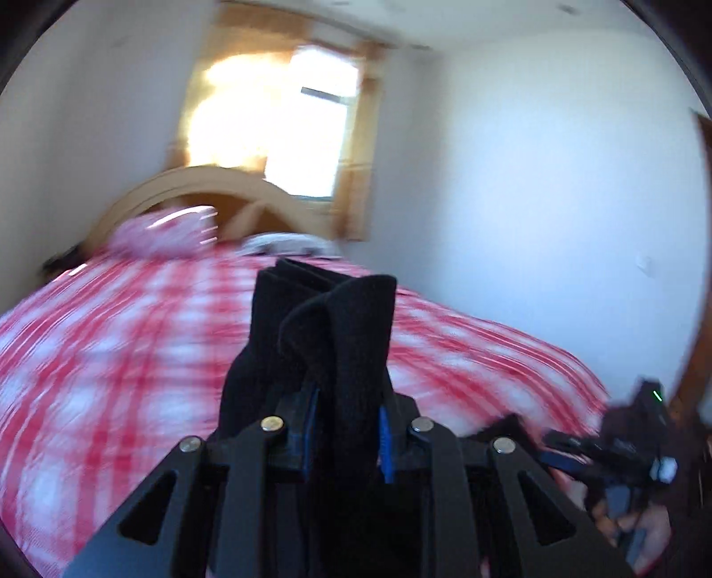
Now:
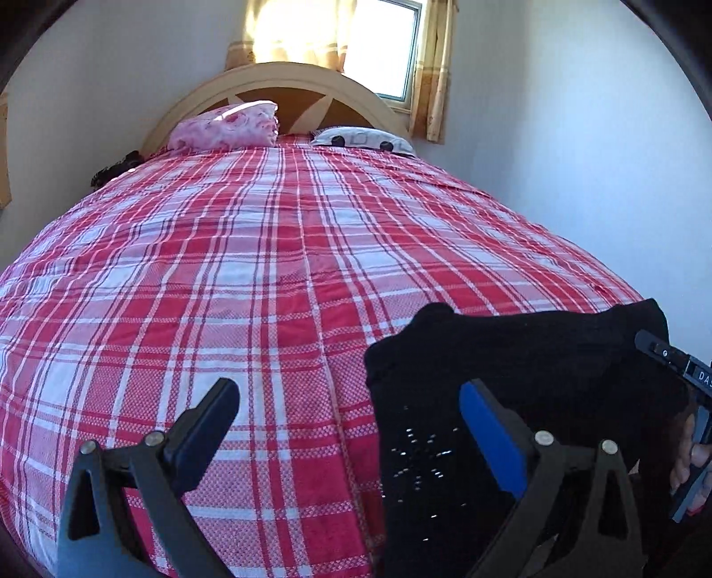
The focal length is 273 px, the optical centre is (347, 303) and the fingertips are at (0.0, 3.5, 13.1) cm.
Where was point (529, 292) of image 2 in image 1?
[431, 402]
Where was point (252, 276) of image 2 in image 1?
[189, 414]
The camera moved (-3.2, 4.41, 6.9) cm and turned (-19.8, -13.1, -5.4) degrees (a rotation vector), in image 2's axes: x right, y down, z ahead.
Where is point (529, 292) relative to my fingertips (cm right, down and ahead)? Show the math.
Match in image 1: (431, 402)
Lens distortion: too large to triangulate
Estimated depth ≈ 27.3 cm
Right of the camera ≈ 21.8 cm
Down from the camera ≈ -1.4 cm
From the fingertips = (right, down, depth) - fingertips = (21.8, -1.4, 27.3) - (0.0, 3.5, 13.1) = (21.8, -4.9, 14.2) cm
Would the fingertips close on that exact spot? no
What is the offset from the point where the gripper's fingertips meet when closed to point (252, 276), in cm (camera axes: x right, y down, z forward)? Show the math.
Match in image 1: (189, 414)
Lens distortion: too large to triangulate
Estimated depth ≈ 28.4 cm
Right of the camera ≈ -10.4 cm
Down from the camera ≈ -3.0 cm
From the fingertips = (right, down, depth) - fingertips = (-10.4, -3.0, 28.4) - (0.0, 3.5, 13.1) = (-10.4, -6.5, 15.3) cm
Would the fingertips close on that exact spot? no
